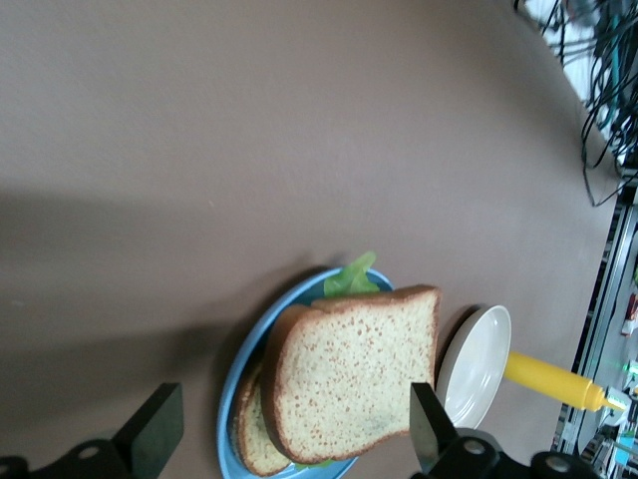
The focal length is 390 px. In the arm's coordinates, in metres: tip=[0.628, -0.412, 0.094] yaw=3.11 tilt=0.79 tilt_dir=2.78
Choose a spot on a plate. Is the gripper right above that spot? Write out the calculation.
Plate: at (306, 291)
Where the gripper would land: (188, 310)
Error right in the image ≈ 0.075 m
Error up in the image ≈ -0.006 m (measured in the arm's xy plane; from this camera angle, the point appears above the landing spot)
Image right, in the arm's axes = (cos(yaw), sin(yaw)) = (cos(3.11), sin(3.11)) = (-1.000, 0.032)
Image up, in the arm's axes = (-sin(yaw), cos(yaw)) = (-0.032, -1.000)
Move = error right · image right + error up · image up = 0.075 · (-1.000, 0.032) + (-0.006) · (-0.032, -1.000) = (-0.075, 0.008) m
Target = tip + move = (0.628, -0.412) + (-0.075, 0.008) = (0.553, -0.404) m
Distance to move = √((-0.075)² + 0.008²) = 0.075 m
Lined up (within 0.02 m)? 0.075 ≥ 0.02, so no
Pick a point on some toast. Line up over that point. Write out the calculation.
Toast: at (344, 358)
Where the gripper would land: (188, 310)
Error right in the image ≈ 0.072 m
Error up in the image ≈ -0.039 m
Image right, in the arm's axes = (cos(yaw), sin(yaw)) = (cos(3.11), sin(3.11)) = (-1.000, 0.032)
Image up, in the arm's axes = (-sin(yaw), cos(yaw)) = (-0.032, -1.000)
Move = error right · image right + error up · image up = 0.072 · (-1.000, 0.032) + (-0.039) · (-0.032, -1.000) = (-0.071, 0.041) m
Target = tip + move = (0.628, -0.412) + (-0.071, 0.041) = (0.557, -0.371) m
Distance to move = √((-0.071)² + 0.041²) = 0.082 m
Already lined up (within 0.02 m)? 0.082 ≥ 0.02, so no
